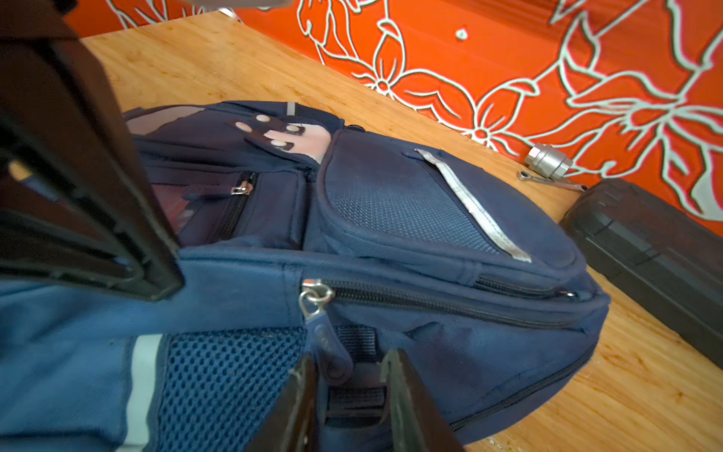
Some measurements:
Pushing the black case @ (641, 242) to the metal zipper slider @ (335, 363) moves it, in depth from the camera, closer
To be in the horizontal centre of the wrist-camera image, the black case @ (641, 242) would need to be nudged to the left.
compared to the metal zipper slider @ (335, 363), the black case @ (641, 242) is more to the right in this shot.
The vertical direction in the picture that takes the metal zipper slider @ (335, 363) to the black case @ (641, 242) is up.
